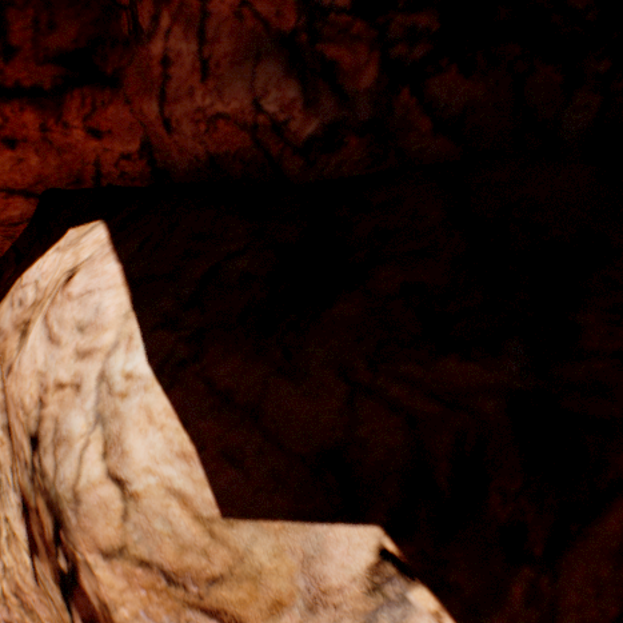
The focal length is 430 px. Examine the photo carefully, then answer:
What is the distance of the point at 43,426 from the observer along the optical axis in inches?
190

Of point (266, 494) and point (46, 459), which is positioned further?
point (46, 459)

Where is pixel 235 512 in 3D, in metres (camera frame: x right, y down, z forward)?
(-0.64, 1.68, 3.72)

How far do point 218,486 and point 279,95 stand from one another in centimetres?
398

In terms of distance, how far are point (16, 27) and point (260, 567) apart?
640 centimetres

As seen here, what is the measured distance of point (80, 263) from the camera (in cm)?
529

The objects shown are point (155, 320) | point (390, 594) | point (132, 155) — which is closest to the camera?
point (390, 594)

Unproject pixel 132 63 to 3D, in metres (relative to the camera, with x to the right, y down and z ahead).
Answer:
(-2.24, -3.12, 5.11)

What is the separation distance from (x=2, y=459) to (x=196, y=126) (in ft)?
18.9

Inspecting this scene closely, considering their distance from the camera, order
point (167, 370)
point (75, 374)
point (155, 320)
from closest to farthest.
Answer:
point (167, 370), point (155, 320), point (75, 374)

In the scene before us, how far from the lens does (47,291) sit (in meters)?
5.61

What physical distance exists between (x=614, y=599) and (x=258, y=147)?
5063mm

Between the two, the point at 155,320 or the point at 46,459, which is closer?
the point at 155,320

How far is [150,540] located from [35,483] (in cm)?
203

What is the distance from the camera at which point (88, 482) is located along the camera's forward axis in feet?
14.1

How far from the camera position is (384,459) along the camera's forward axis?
327cm

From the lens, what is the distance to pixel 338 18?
4074 millimetres

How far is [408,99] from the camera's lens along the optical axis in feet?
14.2

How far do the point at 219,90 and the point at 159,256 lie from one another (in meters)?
2.03

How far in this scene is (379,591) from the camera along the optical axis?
3.35 m

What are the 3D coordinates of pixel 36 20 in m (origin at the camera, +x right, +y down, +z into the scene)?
(-3.31, -3.51, 4.85)

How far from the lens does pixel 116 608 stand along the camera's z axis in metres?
4.23

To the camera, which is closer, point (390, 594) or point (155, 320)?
point (390, 594)
